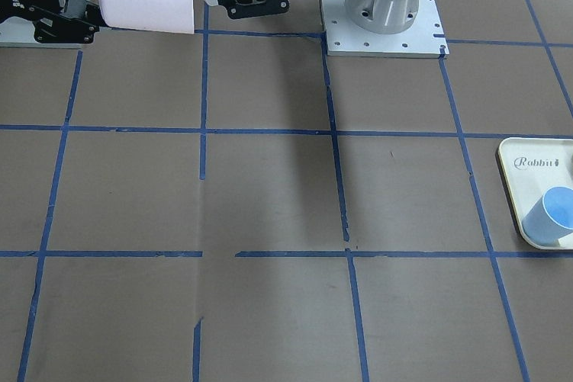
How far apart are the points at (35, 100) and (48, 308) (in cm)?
40.0
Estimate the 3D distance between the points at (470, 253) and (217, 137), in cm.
47.0
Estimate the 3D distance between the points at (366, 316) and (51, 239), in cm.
51.2
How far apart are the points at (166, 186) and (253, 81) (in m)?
0.282
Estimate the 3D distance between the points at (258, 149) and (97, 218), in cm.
30.3
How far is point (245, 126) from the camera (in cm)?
98.5
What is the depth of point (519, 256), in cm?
87.3
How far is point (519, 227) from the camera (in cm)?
89.1
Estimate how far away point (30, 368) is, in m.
0.754
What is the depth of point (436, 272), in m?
0.859
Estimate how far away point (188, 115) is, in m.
0.989
